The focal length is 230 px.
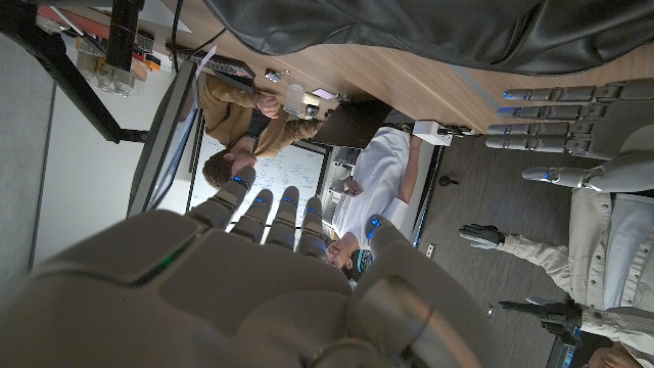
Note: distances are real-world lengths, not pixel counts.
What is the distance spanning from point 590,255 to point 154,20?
209.9 centimetres

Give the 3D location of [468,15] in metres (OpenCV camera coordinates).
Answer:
(0.119, -0.130, 0.184)

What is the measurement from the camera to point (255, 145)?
1.35 m

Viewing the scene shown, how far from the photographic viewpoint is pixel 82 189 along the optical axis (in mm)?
1595

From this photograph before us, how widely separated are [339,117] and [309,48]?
0.41 m

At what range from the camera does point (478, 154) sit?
1753 millimetres

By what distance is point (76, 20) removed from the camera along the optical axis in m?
0.70

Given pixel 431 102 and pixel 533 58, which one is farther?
pixel 431 102

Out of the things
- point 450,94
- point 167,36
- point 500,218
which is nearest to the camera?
point 450,94

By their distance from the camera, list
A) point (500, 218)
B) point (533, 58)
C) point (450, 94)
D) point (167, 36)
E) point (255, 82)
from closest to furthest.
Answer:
point (533, 58) → point (450, 94) → point (167, 36) → point (255, 82) → point (500, 218)

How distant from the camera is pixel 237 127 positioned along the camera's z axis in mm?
1280

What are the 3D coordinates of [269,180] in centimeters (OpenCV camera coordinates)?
(-49.2, -7.7, 209.4)

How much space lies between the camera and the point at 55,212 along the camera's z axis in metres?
1.54

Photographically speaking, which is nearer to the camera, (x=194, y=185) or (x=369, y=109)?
(x=369, y=109)

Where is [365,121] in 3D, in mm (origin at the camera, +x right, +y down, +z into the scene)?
(150, -220, 790)

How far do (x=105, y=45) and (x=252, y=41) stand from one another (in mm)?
1043

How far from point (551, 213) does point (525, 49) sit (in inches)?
67.38

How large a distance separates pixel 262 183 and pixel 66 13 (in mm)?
1474

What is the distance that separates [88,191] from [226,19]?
2.11 meters

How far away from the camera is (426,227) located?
195.9cm

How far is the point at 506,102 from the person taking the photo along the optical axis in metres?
0.53

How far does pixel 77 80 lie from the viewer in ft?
1.74
